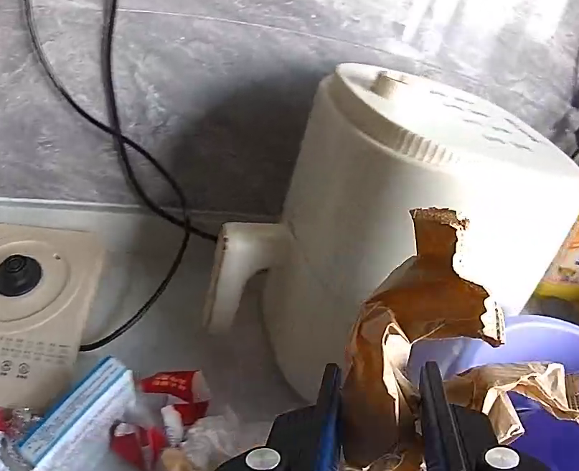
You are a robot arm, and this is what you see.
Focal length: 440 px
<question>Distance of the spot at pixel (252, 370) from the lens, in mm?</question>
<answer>About 392mm.</answer>
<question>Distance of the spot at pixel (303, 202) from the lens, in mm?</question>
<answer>About 332mm.</answer>
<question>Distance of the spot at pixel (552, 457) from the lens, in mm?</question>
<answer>About 280mm.</answer>
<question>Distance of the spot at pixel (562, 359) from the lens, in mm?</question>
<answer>About 268mm.</answer>
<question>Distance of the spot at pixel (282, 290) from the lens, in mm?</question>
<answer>About 362mm.</answer>
